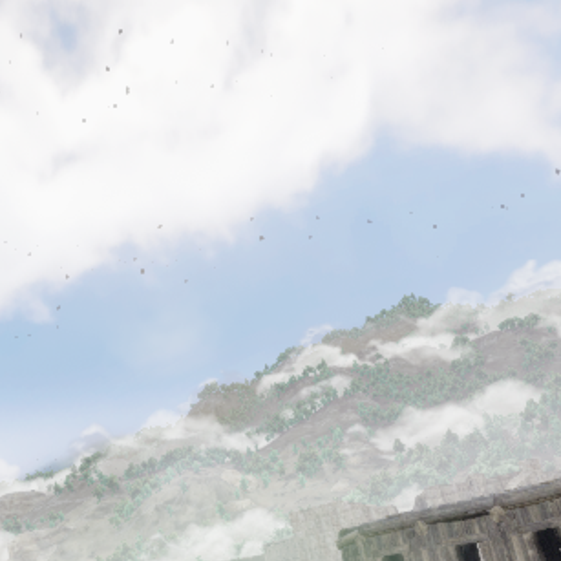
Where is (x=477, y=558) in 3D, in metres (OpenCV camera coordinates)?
(6.08, 8.87, 18.13)

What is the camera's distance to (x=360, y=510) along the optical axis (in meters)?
52.8

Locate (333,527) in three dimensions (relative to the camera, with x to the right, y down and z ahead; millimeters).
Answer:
(5008, 24038, 53816)

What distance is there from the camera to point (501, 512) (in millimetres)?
15986

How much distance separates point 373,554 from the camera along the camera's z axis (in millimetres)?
17839

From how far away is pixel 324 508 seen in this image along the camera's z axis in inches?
2179

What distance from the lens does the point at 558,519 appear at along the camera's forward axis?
15.1 m

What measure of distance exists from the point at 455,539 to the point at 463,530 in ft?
1.09

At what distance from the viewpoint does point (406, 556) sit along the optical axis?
17217 millimetres

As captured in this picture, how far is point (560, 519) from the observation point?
15.1m

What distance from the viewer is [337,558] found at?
53.2 meters

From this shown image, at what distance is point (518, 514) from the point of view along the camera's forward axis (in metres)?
15.8

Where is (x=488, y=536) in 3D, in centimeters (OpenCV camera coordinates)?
(560, 717, 1601)
